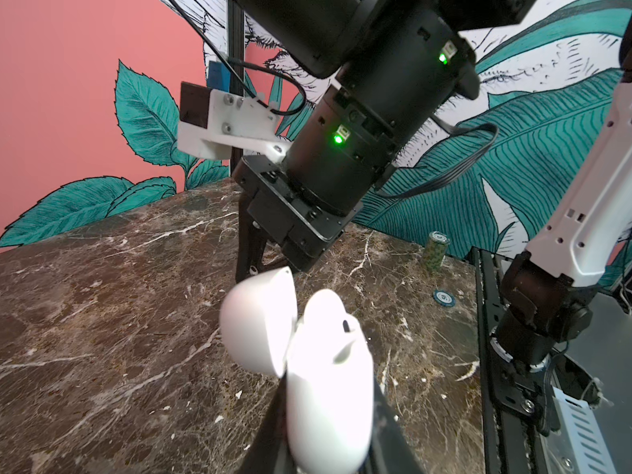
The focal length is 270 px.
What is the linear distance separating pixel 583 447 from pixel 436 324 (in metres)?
0.192

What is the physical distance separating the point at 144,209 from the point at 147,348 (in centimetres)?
37.0

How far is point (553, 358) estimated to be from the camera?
0.399m

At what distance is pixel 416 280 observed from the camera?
0.522 meters

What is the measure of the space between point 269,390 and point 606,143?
16.57 inches

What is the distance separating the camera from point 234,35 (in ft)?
2.381

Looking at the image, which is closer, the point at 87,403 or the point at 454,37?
the point at 454,37

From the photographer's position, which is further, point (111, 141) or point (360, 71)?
point (111, 141)

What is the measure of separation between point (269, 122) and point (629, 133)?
32.1 cm

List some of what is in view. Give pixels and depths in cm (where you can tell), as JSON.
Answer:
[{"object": "charging case", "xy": [325, 372]}, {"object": "blue chip", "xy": [444, 298], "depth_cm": 48.2}]

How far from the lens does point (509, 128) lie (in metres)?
0.540

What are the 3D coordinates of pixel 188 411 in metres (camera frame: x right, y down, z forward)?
(-0.131, 0.167, 0.289)

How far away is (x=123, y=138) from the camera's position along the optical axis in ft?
1.934

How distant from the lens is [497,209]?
606mm

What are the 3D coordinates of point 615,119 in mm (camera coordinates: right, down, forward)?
(284, -104, 242)

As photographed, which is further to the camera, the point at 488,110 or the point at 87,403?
the point at 488,110

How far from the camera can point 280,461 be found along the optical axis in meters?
0.067

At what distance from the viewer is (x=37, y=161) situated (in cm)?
48.1
